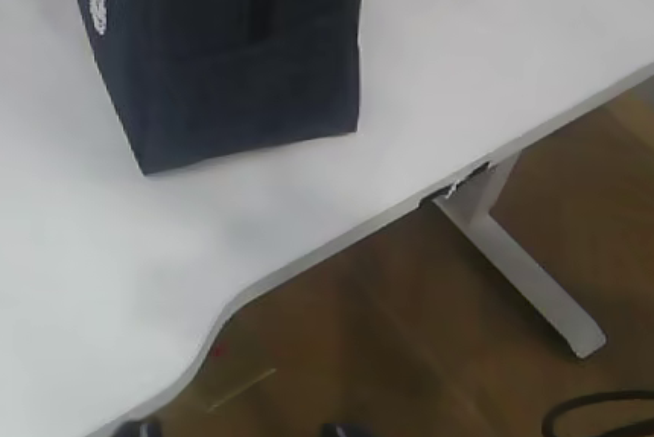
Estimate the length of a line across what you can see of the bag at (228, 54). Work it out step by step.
Physical size ≈ 13.4 cm
Opposite edges: (95, 54), (358, 54)
Apparent size = 358 - 95 = 263 px
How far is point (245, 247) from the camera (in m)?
0.381
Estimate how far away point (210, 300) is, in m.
0.364
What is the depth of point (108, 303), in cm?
36.3
